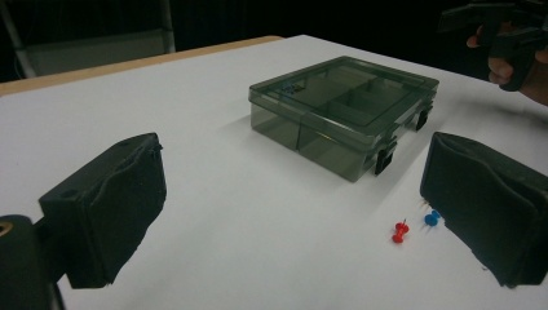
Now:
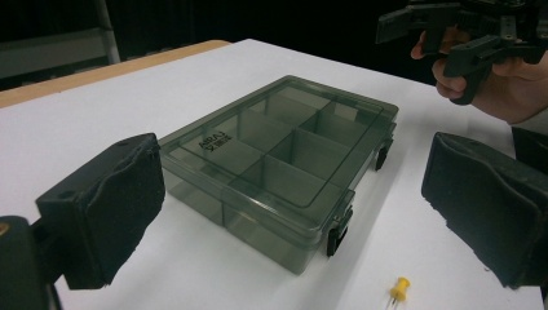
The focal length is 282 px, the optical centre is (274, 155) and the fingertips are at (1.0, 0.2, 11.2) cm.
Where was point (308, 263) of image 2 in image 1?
[361, 175]
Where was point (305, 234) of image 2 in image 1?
[364, 141]
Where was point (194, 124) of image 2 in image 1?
[278, 78]
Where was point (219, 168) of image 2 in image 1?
[300, 103]
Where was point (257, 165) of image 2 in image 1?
[325, 106]
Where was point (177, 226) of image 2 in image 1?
[258, 151]
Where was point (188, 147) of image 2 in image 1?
[276, 91]
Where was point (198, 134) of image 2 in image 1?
[281, 84]
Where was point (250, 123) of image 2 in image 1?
[315, 83]
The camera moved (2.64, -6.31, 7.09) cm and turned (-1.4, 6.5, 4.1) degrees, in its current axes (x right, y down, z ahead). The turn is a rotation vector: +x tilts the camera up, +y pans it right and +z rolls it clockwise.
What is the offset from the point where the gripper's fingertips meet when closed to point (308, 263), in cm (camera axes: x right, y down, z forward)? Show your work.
Match in image 1: (361, 175)
Lens distortion: small
Without the rotation = (361, 175) rotated by (1.4, -6.5, -4.1) degrees = (328, 163)
Shift in y = 163 − 263 = -100 px
Pixels from centre = 163 − 155 = 8 px
Depth = (focal length × move down − pixels from centre × move ahead) ÷ shift = (282 × (-6.31) − 8 × 7.09) ÷ (-100) = (-1779.42 − 56.72) ÷ (-100) = -1836.14 ÷ (-100) = 18.4 cm
Right of the camera = (x − centre x) × depth ÷ focal length = (308 − 274) × 18.4 ÷ 282 = 2.2 cm
Down from the camera = (y − centre y) × depth ÷ focal length = (263 − 155) × 18.4 ÷ 282 = 7.0 cm
Offset = (right, down, depth) − fingertips = (2.2, 7.0, 18.4) − (1.0, 0.2, 11.2) = (1.2, 6.8, 7.2) cm
Between the fingers? no
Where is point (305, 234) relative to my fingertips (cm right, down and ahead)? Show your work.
Match in image 1: (364, 141)
Lens distortion: small
Without the rotation = (364, 141) rotated by (1.4, -6.5, -4.1) degrees = (329, 129)
Shift in y = 129 − 234 = -105 px
Pixels from centre = 129 − 155 = -26 px
Depth = (focal length × move down − pixels from centre × move ahead) ÷ shift = (282 × (-6.31) − (-26) × 7.09) ÷ (-105) = (-1779.42 − (-184.34)) ÷ (-105) = -1595.08 ÷ (-105) = 15.2 cm
Right of the camera = (x − centre x) × depth ÷ focal length = (305 − 274) × 15.2 ÷ 282 = 1.7 cm
Down from the camera = (y − centre y) × depth ÷ focal length = (234 − 155) × 15.2 ÷ 282 = 4.3 cm
Offset = (right, down, depth) − fingertips = (1.7, 4.3, 15.2) − (1.0, 0.2, 11.2) = (0.7, 4.1, 4.0) cm
Between the fingers? no
